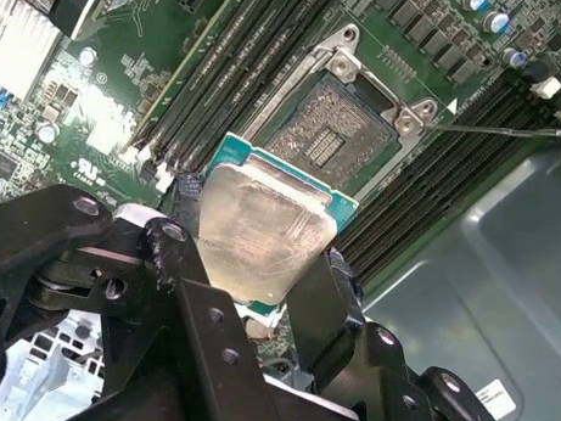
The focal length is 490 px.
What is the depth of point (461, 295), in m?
0.25
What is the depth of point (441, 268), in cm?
27.0
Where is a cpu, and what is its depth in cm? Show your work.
Position in the image: (262, 233)
Opposite edges: (200, 196), (312, 260)
Apparent span = √((312 - 200)² + (260 - 196)²) = 129 px
True span ≈ 4.0 cm
Distance = focal length × true span / apparent span = 490 × 4.0 / 129 = 15.2 cm
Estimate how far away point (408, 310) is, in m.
0.27
